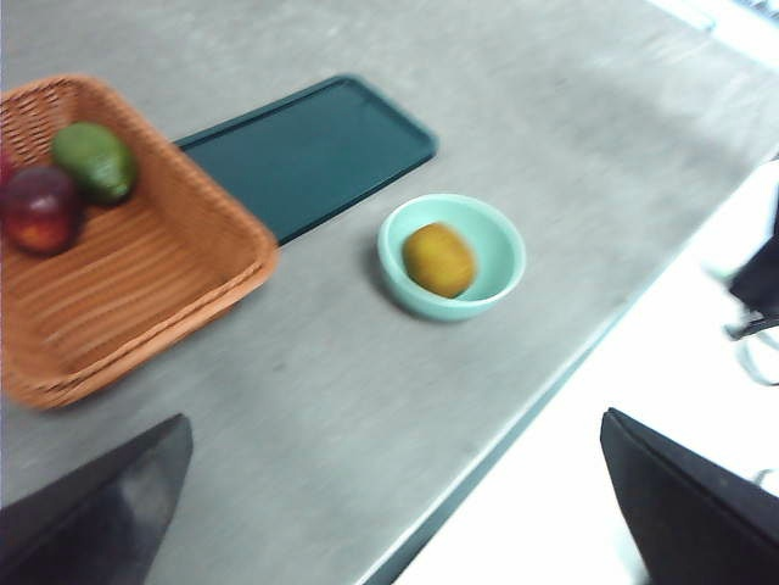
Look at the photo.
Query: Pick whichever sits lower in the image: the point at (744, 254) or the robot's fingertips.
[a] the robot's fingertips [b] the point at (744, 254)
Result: a
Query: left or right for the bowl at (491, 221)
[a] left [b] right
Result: b
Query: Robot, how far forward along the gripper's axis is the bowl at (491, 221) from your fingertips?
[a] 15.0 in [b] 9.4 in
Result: a
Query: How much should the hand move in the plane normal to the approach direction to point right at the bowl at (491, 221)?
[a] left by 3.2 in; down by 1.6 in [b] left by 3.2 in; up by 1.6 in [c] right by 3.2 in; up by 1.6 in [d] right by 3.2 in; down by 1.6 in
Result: d
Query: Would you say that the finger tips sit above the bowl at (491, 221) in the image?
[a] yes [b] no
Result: b
